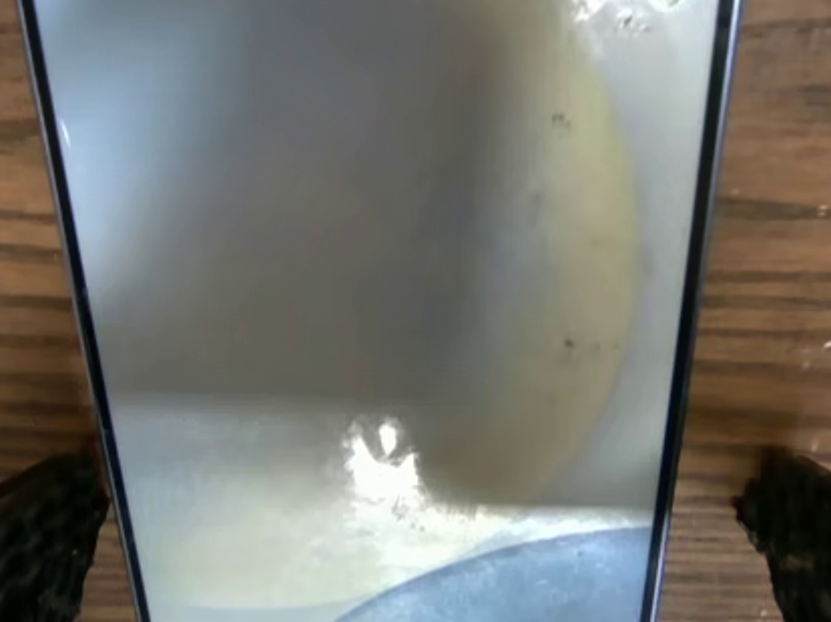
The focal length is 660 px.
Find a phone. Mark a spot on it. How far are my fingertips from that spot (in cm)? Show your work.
Where the fingertips would meet: pixel (402, 492), depth ≈ 9.5 cm
Phone: pixel (382, 93), depth ≈ 7.5 cm
Ahead = object depth − fingertip depth = 7.5 − 9.5 = -2.0 cm
Right of the fingertips ≈ -0.2 cm
Down from the fingertips ≈ -5.3 cm
Straight-line distance = √(ahead² + right² + down²) = √((-2.0)² + (-0.2)² + (-5.3)²) = 5.7 cm
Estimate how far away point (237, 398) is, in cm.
8.7
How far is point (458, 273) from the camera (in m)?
0.08
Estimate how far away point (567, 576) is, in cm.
9.6
